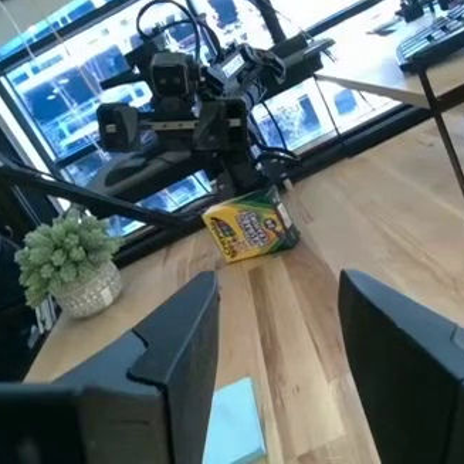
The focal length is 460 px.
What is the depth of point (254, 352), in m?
0.409
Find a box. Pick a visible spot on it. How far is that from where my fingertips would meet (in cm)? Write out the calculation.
Where the fingertips would meet: at (289, 289), depth ≈ 10.9 cm
Box: at (249, 222), depth ≈ 55.9 cm
Forward = object depth − fingertip depth = 55.9 − 10.9 = 45.0 cm
Right of the fingertips ≈ -0.5 cm
Down from the fingertips ≈ -0.5 cm
Straight-line distance = √(forward² + right² + down²) = √(45.0² + (-0.5)² + (-0.5)²) = 45.0 cm
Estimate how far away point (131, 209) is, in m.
0.747
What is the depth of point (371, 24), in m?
3.462
